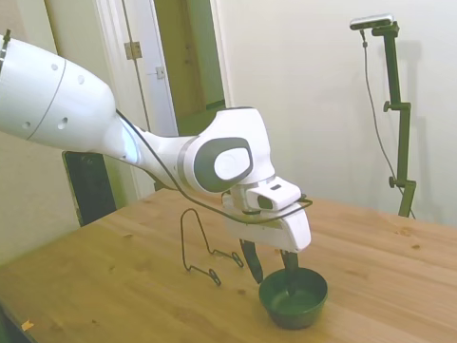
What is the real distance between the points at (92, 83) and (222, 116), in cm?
22.8
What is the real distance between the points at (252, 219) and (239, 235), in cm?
5.8
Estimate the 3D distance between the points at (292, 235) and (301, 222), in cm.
2.6
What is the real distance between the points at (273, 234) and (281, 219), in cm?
4.2
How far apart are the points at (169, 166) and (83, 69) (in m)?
0.219
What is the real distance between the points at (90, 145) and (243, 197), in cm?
27.3
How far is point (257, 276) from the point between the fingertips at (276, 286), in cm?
4.4
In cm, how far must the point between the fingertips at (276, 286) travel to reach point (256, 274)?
4.7
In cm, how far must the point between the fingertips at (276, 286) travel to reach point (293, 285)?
5.4
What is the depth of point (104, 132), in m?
0.483
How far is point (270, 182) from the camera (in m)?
0.653
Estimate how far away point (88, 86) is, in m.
0.450
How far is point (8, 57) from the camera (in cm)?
40.1
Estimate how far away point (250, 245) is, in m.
0.726
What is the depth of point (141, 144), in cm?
61.8
